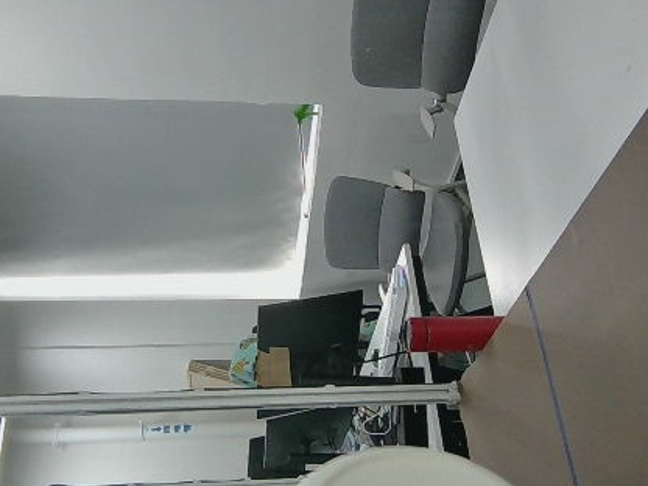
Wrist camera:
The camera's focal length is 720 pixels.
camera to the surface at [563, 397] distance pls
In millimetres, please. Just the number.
945
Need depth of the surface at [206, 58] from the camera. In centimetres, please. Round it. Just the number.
311
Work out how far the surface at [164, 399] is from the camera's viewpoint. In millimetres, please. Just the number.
1301
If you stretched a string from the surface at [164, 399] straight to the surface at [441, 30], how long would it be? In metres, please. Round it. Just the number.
1.59
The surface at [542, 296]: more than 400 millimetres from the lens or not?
Yes
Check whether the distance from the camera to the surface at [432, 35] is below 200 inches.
Yes
